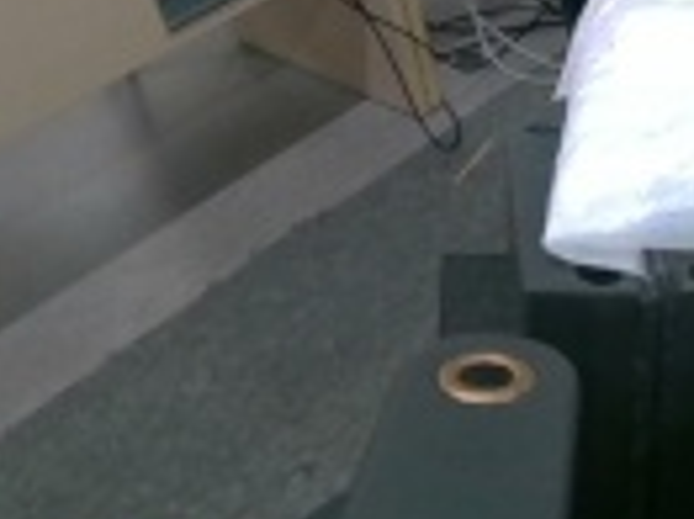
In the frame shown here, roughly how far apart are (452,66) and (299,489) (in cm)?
90.5

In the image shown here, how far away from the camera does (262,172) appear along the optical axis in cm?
187.1

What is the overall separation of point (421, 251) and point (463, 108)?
35.8 centimetres

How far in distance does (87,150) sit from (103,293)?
1.383ft

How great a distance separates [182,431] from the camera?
1.464 metres

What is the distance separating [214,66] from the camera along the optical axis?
7.211 feet

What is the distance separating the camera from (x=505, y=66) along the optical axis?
193.8 centimetres

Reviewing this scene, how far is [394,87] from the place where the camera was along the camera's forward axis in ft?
6.216

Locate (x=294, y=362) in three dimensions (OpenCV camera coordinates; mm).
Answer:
(-62, 128, 1504)

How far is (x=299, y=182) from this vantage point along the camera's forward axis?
1827 mm

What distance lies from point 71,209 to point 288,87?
42.9cm

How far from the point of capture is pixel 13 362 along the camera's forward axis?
65.16 inches

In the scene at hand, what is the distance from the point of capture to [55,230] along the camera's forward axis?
189.1 cm

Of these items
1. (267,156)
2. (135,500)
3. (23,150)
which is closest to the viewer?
(135,500)

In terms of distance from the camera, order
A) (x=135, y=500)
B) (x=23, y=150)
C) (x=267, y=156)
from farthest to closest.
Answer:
(x=23, y=150), (x=267, y=156), (x=135, y=500)

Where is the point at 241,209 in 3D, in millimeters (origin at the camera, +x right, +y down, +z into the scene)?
(-158, -81, 1804)

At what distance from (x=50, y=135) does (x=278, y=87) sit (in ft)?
1.377

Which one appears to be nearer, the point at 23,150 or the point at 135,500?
the point at 135,500

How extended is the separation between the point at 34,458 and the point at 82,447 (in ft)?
0.195

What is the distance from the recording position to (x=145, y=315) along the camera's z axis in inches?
65.44

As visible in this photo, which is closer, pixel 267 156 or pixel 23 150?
pixel 267 156

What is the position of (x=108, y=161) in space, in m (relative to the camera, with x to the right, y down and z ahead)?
(-0.400, -0.172, 2.018)
